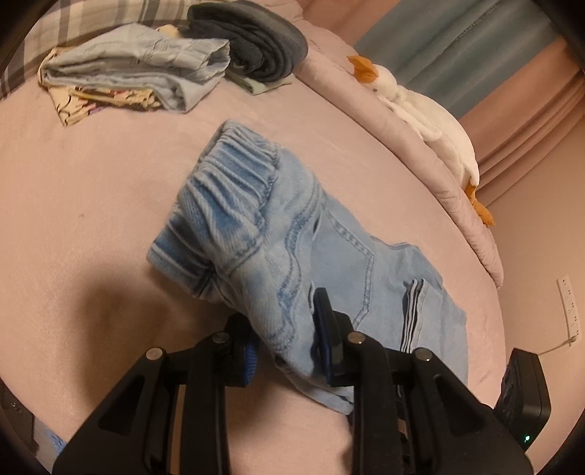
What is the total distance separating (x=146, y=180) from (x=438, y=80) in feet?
4.702

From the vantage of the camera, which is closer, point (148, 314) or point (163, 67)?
point (148, 314)

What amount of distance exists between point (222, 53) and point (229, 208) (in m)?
0.266

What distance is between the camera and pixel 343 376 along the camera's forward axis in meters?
0.067

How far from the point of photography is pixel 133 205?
12.9cm

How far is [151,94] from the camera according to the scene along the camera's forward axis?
0.529 ft

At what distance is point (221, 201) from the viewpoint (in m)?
0.087

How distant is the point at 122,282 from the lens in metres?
0.105

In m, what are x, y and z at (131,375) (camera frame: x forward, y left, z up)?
(0.050, 0.054, -0.045)

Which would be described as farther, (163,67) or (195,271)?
(163,67)

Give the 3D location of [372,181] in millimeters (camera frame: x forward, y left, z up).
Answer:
(346, -128, 97)

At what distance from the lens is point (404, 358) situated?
0.223ft

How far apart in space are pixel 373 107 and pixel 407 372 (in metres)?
0.542

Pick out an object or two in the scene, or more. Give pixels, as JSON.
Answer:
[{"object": "bed", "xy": [91, 190]}]

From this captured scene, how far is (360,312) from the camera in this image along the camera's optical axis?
0.183 m

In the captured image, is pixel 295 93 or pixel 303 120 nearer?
pixel 303 120

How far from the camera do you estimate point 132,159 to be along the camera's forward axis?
0.141 meters

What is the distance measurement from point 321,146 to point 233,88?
16.1 cm
